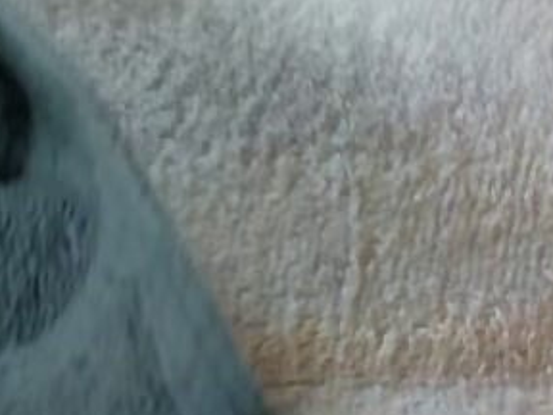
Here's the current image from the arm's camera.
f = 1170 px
the spot at pixel (492, 104) depth (from camera) (inches):
10.3
the spot at pixel (175, 127) camera range (inches):
11.0
estimated depth of the spot at pixel (467, 148) (inches):
10.4
the spot at pixel (313, 398) distance from lens (inches):
10.3
measured depth of the spot at pixel (552, 262) (inches):
10.0
the spot at pixel (473, 354) / the spot at pixel (492, 104) distance (inches):
2.2
